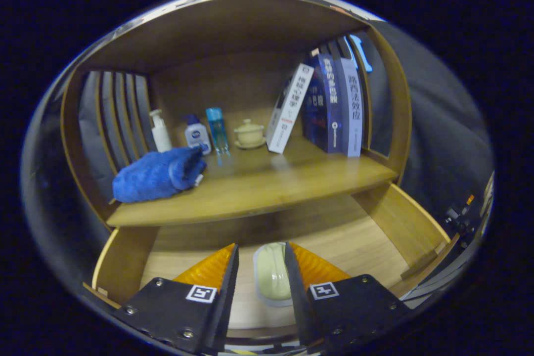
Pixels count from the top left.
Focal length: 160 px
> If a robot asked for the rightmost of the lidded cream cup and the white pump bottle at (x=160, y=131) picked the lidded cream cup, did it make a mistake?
No.
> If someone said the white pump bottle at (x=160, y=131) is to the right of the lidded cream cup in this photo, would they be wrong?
Yes.
